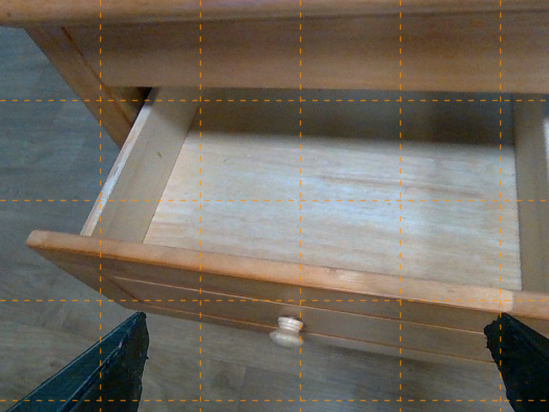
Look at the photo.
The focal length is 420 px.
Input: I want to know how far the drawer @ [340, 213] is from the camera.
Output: 377 mm.
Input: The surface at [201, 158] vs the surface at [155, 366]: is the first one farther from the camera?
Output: No.
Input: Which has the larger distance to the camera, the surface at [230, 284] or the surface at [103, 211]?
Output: The surface at [103, 211].
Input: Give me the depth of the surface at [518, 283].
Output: 315 mm.
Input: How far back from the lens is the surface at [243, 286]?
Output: 265 mm.
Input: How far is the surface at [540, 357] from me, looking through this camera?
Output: 80 mm.
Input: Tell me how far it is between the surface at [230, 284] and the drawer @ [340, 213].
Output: 148 mm.
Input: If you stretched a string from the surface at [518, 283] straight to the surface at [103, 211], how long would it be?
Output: 333 mm.
